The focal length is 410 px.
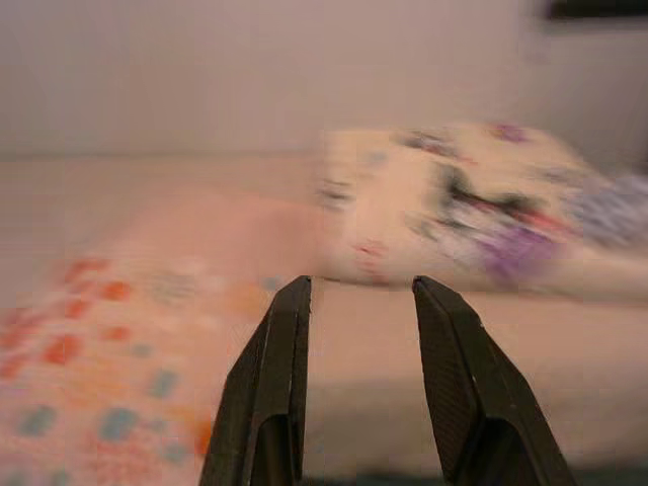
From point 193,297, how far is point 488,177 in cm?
60.5

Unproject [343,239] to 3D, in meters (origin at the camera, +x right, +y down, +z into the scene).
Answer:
(0.033, 0.004, 0.683)

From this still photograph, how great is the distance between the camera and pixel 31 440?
0.368m

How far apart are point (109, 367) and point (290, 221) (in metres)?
0.329

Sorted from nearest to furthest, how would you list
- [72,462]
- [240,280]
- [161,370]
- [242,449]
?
[242,449]
[72,462]
[161,370]
[240,280]

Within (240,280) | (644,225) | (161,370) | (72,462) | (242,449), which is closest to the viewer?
(242,449)

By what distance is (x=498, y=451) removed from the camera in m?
0.067

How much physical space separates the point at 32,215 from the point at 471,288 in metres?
0.932

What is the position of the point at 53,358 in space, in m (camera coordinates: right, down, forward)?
(-0.276, 0.125, 0.416)

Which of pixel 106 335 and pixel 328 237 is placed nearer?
pixel 106 335

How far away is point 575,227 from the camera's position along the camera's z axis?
2.206 ft

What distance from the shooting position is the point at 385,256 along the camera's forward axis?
660 millimetres

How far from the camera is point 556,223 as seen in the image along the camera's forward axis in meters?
0.670

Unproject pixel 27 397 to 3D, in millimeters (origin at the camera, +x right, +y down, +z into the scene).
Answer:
(-284, 154, 392)

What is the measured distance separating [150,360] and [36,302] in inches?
7.19

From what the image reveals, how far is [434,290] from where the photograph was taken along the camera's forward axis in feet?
0.320

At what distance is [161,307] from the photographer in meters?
0.463

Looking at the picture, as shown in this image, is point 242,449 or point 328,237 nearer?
point 242,449

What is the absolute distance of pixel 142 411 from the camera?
0.385m

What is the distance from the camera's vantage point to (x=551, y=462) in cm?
6.0

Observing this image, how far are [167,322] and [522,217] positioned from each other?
1.850 ft

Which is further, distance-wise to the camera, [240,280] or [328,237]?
[328,237]
